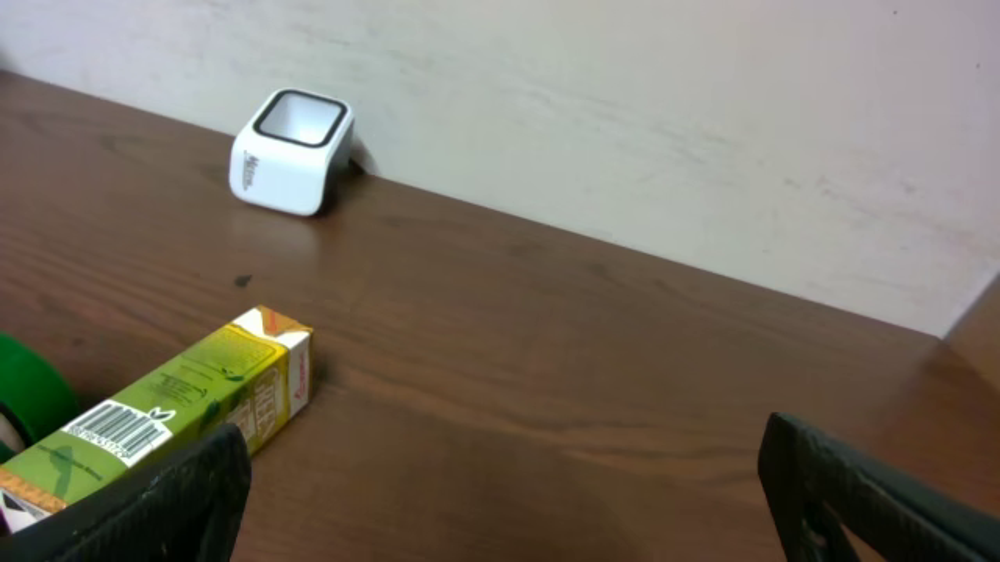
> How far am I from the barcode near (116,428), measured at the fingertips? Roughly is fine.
My estimate: 18 cm.
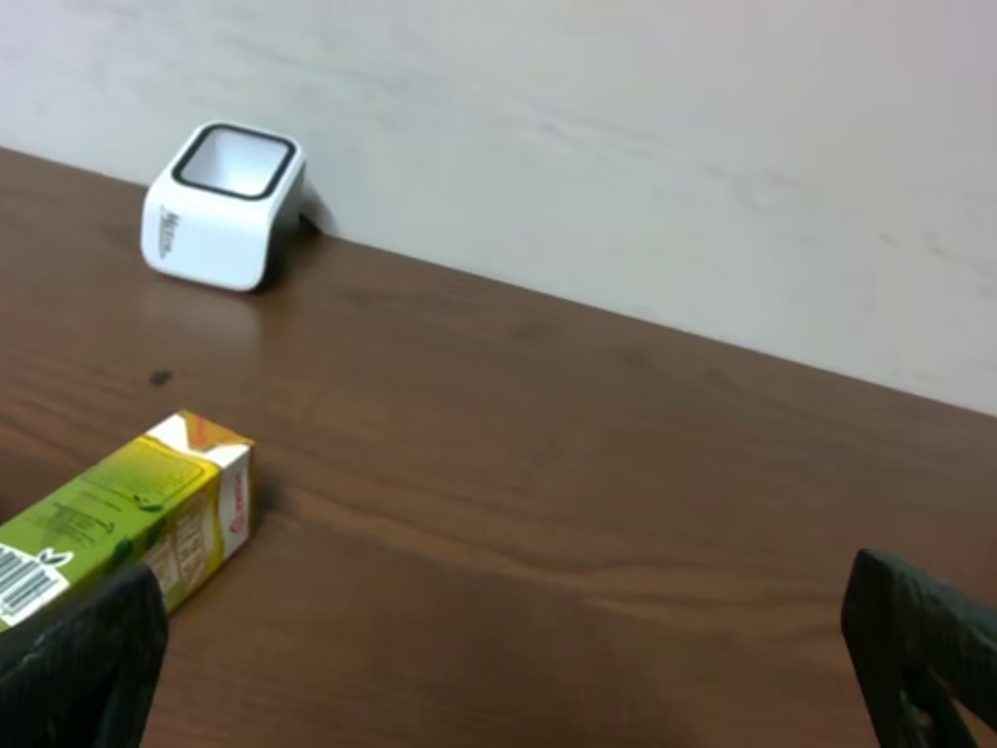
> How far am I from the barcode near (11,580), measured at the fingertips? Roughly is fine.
My estimate: 18 cm.
